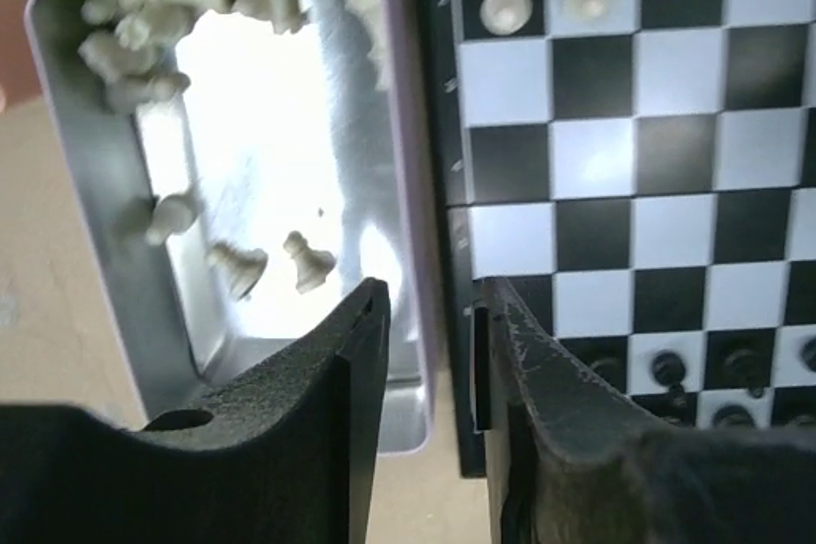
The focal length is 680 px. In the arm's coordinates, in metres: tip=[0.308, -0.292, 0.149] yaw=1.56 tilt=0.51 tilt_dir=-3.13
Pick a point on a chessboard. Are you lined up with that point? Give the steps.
Chessboard: at (778, 78)
Spot straight below the gripper: (457, 143)
Offset right in the picture ≈ 0.118 m
Offset up in the picture ≈ 0.026 m
Picture right, in the arm's axes = (cos(yaw), sin(yaw)) = (cos(1.56), sin(1.56)) = (0.011, 1.000)
Picture up, in the arm's axes = (-sin(yaw), cos(yaw)) = (-1.000, 0.011)
Move = offset right × picture right + offset up × picture up = 0.118 × (0.011, 1.000) + 0.026 × (-1.000, 0.011) = (-0.025, 0.118) m
Target = tip + move = (0.308, -0.292) + (-0.025, 0.118) = (0.283, -0.174) m
Length of the move = √((-0.025)² + 0.118²) = 0.121 m
Lined up (within 0.02 m)? 0.121 ≥ 0.02, so no
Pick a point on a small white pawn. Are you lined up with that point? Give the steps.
Small white pawn: at (173, 209)
Spot straight below the gripper: (457, 143)
Offset right in the picture ≈ -0.117 m
Offset up in the picture ≈ -0.031 m
Picture right, in the arm's axes = (cos(yaw), sin(yaw)) = (cos(1.56), sin(1.56)) = (0.011, 1.000)
Picture up, in the arm's axes = (-sin(yaw), cos(yaw)) = (-1.000, 0.011)
Move = offset right × picture right + offset up × picture up = -0.117 × (0.011, 1.000) + (-0.031) × (-1.000, 0.011) = (0.030, -0.117) m
Target = tip + move = (0.308, -0.292) + (0.030, -0.117) = (0.338, -0.409) m
Length of the move = √(0.030² + (-0.117)²) = 0.121 m
Lined up (within 0.02 m)? 0.121 ≥ 0.02, so no
